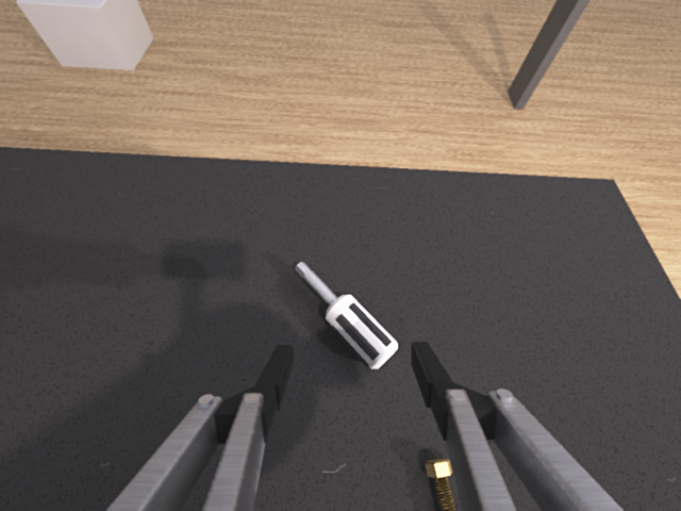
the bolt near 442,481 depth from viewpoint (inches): 6.6
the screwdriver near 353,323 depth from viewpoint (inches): 7.7
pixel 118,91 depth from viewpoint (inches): 55.9
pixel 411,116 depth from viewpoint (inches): 56.1
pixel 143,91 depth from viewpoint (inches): 56.2
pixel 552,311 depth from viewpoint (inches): 9.1
